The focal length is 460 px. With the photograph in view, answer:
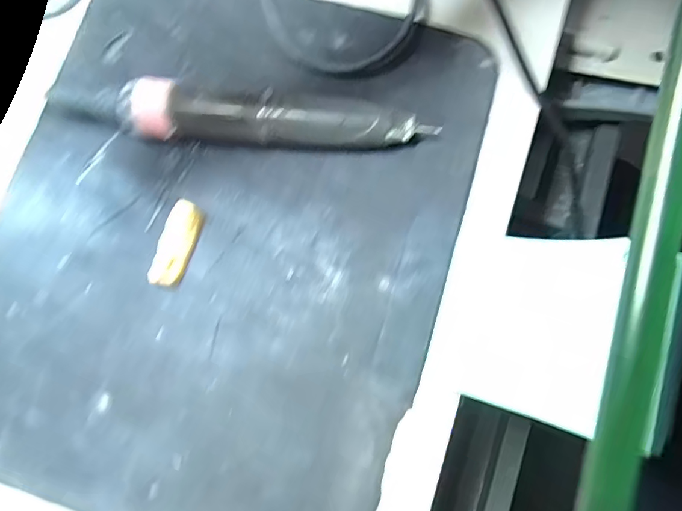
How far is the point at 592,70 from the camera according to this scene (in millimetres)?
330

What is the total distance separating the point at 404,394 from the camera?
9.03 inches

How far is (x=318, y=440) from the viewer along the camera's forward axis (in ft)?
0.73

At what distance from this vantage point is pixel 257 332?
0.764 feet

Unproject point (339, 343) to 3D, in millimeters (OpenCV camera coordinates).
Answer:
(-1, 44, 232)

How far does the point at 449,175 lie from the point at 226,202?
11.8 centimetres

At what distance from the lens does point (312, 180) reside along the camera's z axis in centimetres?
24.6

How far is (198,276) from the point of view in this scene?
0.793ft

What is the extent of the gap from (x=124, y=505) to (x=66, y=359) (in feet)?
0.26

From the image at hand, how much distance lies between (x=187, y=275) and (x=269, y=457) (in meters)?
0.10

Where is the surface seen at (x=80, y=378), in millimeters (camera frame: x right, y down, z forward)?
(-132, 63, 235)

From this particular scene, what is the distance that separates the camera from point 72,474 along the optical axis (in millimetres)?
227

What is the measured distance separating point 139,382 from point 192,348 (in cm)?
3.1

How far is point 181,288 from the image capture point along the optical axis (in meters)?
0.24

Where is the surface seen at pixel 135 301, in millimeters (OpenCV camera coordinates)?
(-107, 24, 241)

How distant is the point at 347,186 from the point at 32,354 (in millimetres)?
184

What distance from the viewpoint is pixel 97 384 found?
235mm

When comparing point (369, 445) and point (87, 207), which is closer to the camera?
point (369, 445)

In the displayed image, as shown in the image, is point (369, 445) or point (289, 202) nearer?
point (369, 445)

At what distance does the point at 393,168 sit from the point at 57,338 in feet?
0.64
